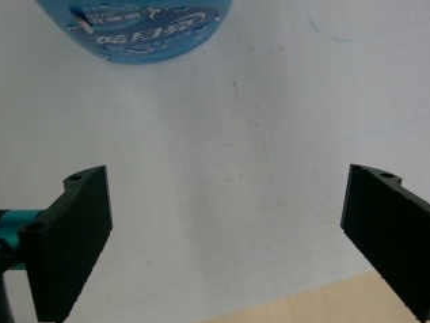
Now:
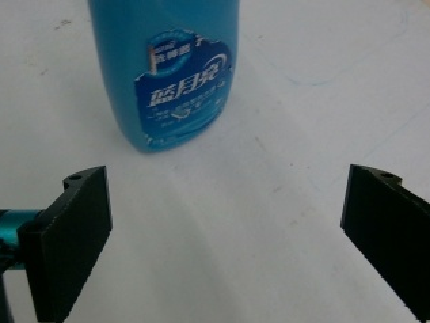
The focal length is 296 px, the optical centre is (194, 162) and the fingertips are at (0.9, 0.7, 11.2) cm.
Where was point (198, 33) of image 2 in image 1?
[150, 6]
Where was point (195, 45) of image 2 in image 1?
[149, 14]
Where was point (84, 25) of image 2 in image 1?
out of view
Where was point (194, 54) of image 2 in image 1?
[151, 18]
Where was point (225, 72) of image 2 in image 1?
[207, 21]
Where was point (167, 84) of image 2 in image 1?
[115, 34]
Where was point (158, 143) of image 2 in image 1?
[117, 60]
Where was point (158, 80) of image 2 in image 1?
[100, 32]
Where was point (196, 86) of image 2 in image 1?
[159, 35]
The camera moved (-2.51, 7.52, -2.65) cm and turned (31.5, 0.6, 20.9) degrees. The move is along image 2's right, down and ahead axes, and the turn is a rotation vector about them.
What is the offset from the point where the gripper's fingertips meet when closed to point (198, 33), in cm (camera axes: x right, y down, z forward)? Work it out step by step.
Same point in image 1: (150, 6)
Lens distortion: small
Corrected for the turn = (150, 6) rotated by (-31.5, -0.6, -20.9) degrees = (132, 201)
Disparity in y = 201 - 33 = 168 px
Pixels from centre = 201 - 162 = 39 px
Depth = (focal length * move down - pixels from centre * move ahead) / disparity = (296 * 7.52 - 39 * (-2.65)) / 168 = (2225.92 - (-103.35)) / 168 = 2329.27 / 168 = 13.9 cm
Right of the camera = (x - centre x) * depth / focal length = (198 - 194) * 13.9 / 296 = 0.2 cm
Down from the camera = (y - centre y) * depth / focal length = (33 - 162) * 13.9 / 296 = -6.1 cm
From the fingertips = (right, down, depth) - fingertips = (0.2, -6.1, 13.9) - (0.9, 0.7, 11.2) = (-0.7, -6.8, 2.7) cm
Would closing now pinch that exact spot? no
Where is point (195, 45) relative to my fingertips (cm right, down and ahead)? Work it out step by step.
Same point in image 1: (149, 14)
Lens distortion: small
Corrected for the turn = (149, 14) rotated by (-31.5, -0.6, -20.9) degrees = (133, 208)
Disparity in y = 208 - 45 = 163 px
Pixels from centre = 208 - 162 = 46 px
Depth = (focal length * move down - pixels from centre * move ahead) / disparity = (296 * 7.52 - 46 * (-2.65)) / 163 = (2225.92 - (-121.9)) / 163 = 2347.82 / 163 = 14.4 cm
Right of the camera = (x - centre x) * depth / focal length = (195 - 194) * 14.4 / 296 = 0.0 cm
Down from the camera = (y - centre y) * depth / focal length = (45 - 162) * 14.4 / 296 = -5.7 cm
From the fingertips = (right, down, depth) - fingertips = (0.0, -5.7, 14.4) - (0.9, 0.7, 11.2) = (-0.9, -6.4, 3.2) cm
Would closing now pinch that exact spot? no
